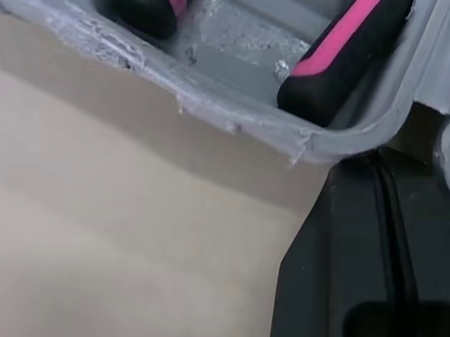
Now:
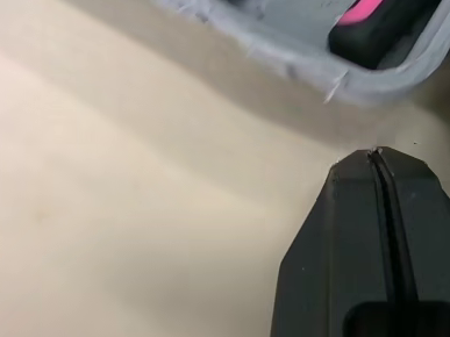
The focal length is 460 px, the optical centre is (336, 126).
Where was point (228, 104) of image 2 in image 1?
[164, 164]
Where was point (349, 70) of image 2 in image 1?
[313, 132]
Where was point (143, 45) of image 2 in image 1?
[48, 95]
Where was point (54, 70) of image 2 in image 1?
out of view
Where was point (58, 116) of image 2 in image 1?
out of view
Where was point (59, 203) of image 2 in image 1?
out of view
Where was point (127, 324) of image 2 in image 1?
out of view
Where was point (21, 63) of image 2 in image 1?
out of view
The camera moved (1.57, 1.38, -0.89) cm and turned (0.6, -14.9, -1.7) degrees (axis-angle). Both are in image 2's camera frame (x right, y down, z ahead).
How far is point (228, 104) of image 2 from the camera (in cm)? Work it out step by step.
Match in image 1: (164, 164)
Lens distortion: small
Without the rotation = (164, 164) rotated by (-0.6, 14.9, 1.7) degrees = (290, 163)
Disparity in x = 290 - 228 = 62 px
Pixels from centre = 290 - 336 = -46 px
Depth = (focal length * move right - pixels from centre * move ahead) / disparity = (460 * 1.57 - (-46) * (-0.89)) / 62 = (722.2 - 40.94) / 62 = 681.26 / 62 = 11.0 cm
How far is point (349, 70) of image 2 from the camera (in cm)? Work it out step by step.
Match in image 1: (313, 132)
Lens distortion: small
Without the rotation = (313, 132) rotated by (-0.6, 14.9, 1.7) degrees = (434, 138)
Disparity in x = 434 - 349 = 85 px
Pixels from centre = 434 - 336 = 98 px
Depth = (focal length * move right - pixels from centre * move ahead) / disparity = (460 * 1.57 - 98 * (-0.89)) / 85 = (722.2 - (-87.22)) / 85 = 809.42 / 85 = 9.5 cm
